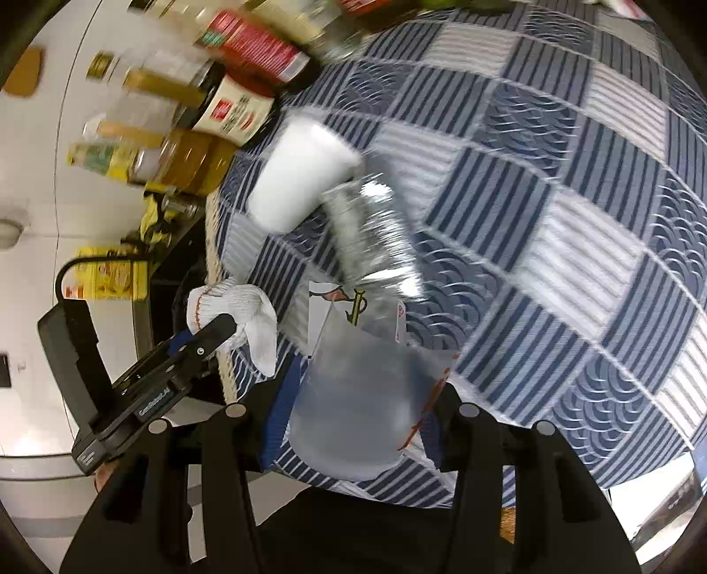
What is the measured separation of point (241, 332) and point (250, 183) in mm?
188

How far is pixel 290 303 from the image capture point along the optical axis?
0.827 feet

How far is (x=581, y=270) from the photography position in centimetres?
12.0

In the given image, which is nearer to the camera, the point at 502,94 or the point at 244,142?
the point at 502,94

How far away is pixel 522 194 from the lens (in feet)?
0.462

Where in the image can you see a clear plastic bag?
(358, 397)

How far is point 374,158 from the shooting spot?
0.205 meters

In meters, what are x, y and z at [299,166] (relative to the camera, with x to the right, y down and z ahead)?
(-0.034, -0.089, 0.174)

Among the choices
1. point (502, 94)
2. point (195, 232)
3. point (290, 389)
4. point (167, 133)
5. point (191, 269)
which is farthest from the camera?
point (191, 269)

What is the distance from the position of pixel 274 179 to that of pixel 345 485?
0.274 metres

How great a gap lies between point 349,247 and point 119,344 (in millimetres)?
757

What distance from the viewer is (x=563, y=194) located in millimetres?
124

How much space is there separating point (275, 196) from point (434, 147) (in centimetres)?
12.4

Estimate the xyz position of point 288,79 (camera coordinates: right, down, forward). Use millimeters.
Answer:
(-68, -246, 235)

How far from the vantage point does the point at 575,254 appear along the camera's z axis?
12.3 centimetres

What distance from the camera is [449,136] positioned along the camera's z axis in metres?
0.168

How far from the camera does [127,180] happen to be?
0.305 meters

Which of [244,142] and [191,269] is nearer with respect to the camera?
[244,142]
